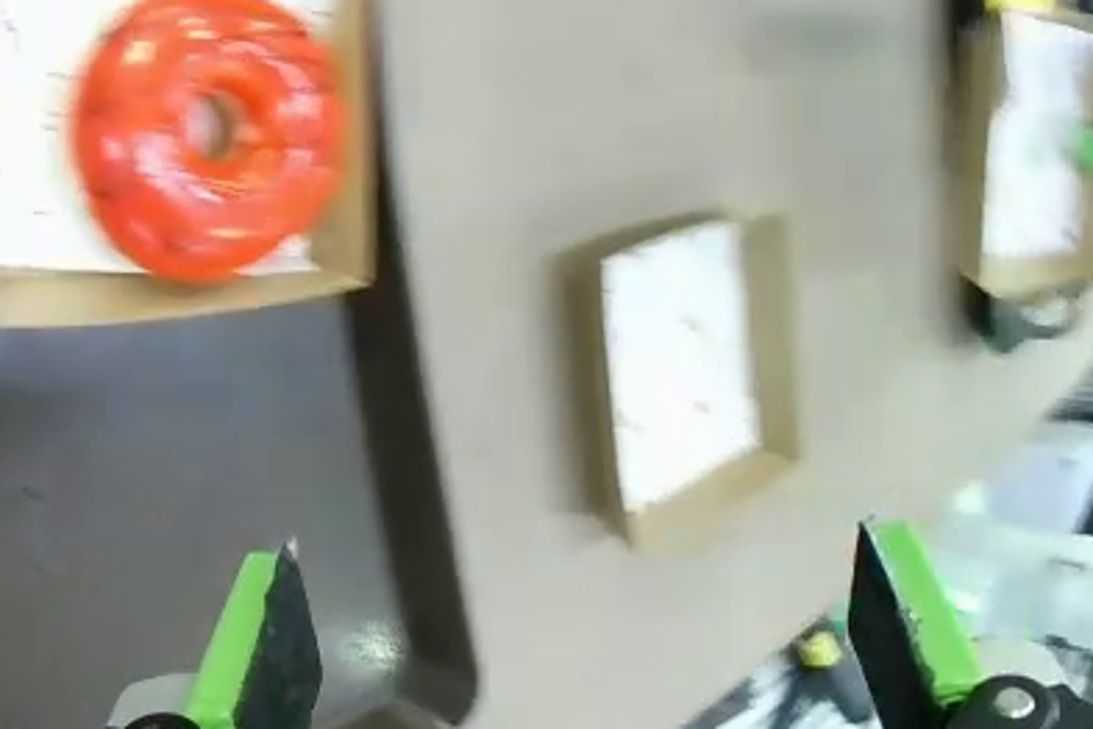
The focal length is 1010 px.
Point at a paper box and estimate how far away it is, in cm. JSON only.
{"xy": [682, 301], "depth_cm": 50.6}
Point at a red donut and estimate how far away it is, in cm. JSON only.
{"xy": [207, 109], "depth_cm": 30.0}
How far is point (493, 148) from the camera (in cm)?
42.6
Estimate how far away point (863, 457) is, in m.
0.65
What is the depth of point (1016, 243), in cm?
50.8
